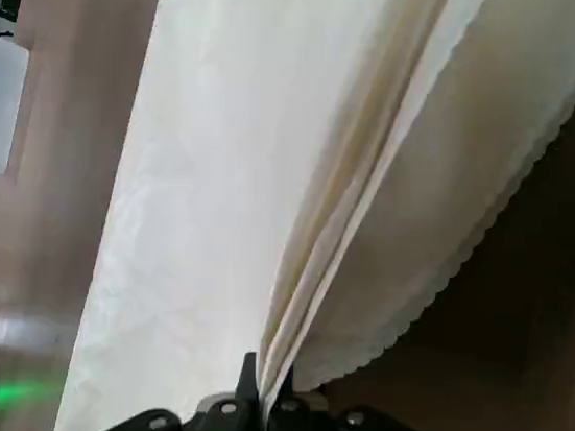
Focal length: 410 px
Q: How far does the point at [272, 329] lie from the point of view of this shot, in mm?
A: about 125 millimeters
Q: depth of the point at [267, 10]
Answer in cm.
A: about 25.6 centimeters
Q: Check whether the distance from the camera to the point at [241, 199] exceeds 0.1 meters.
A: yes
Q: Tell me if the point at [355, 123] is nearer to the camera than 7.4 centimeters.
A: no
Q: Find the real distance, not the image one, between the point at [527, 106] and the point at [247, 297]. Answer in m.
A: about 0.159 meters
